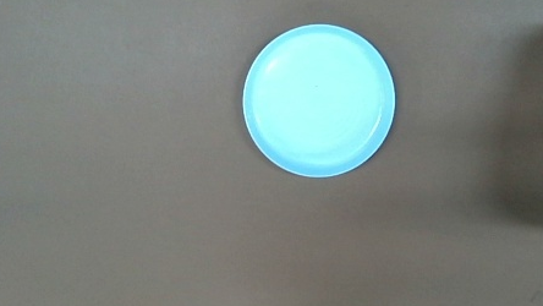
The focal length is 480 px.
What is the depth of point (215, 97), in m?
0.601
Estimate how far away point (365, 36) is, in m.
0.582
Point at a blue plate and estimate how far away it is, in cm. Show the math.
Position in the image: (318, 91)
Edge pixels: (243, 100), (394, 100)
Size in the image = 394 - 243 = 151 px
Real size ≈ 18.5 cm
Distance = focal length · real size / size in the image = 480 · 18.5 / 151 = 58.8 cm
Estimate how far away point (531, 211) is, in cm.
61.7
